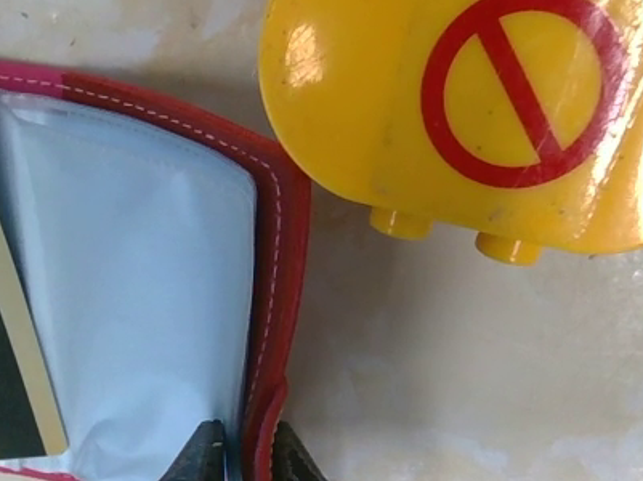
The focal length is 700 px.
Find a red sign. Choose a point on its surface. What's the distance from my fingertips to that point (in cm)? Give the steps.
Where the fingertips would meet: pixel (248, 434), depth ≈ 14.9 cm
Red sign: pixel (557, 0), depth ≈ 7.9 cm
Forward = object depth - fingertip depth = 7.9 - 14.9 = -7.0 cm
Right of the fingertips ≈ 3.7 cm
Down from the fingertips ≈ -5.9 cm
Distance = √(forward² + right² + down²) = √((-7.0)² + 3.7² + (-5.9)²) = 9.9 cm
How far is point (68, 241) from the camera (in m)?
0.142
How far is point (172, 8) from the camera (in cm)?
12.1
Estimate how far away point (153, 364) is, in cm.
15.1
